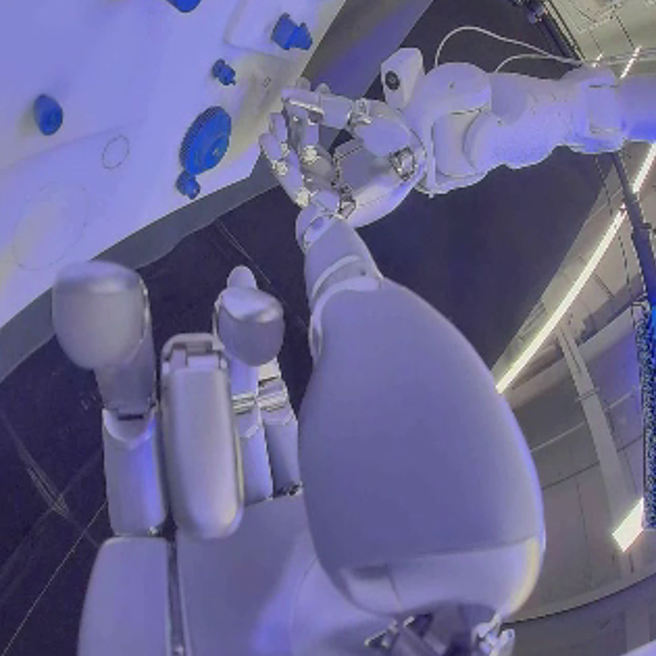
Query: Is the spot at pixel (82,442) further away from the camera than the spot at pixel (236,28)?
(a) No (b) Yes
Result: (b) Yes
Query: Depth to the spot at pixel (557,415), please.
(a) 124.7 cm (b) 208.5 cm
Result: (b) 208.5 cm
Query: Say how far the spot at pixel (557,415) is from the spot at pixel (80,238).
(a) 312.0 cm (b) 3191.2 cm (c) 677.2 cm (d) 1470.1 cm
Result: (a) 312.0 cm
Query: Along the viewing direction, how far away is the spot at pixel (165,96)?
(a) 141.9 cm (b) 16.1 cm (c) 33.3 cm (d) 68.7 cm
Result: (b) 16.1 cm
